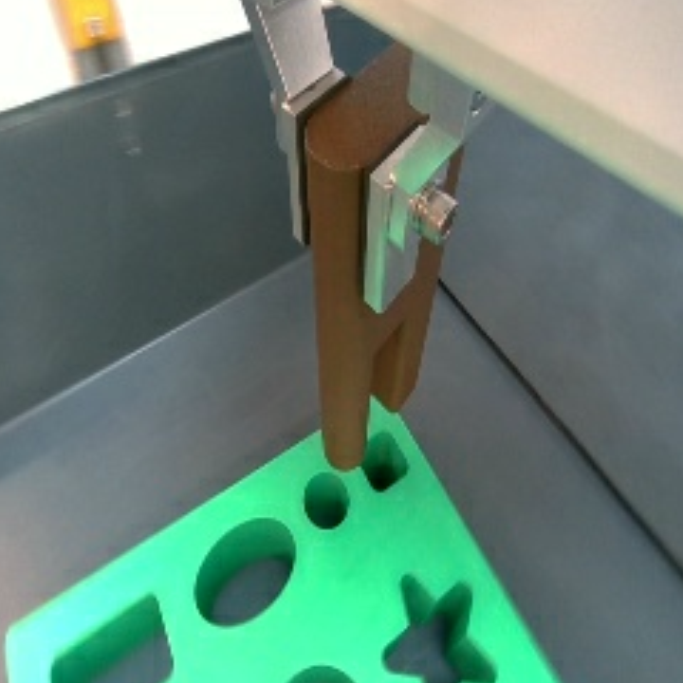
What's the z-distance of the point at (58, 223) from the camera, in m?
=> around 0.292 m
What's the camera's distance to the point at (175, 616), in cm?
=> around 22.3 cm
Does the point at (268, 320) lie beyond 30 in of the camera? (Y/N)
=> N
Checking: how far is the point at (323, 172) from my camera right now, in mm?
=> around 117 mm
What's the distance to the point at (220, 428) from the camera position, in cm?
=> around 33.2 cm
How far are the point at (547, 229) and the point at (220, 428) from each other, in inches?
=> around 11.2 in
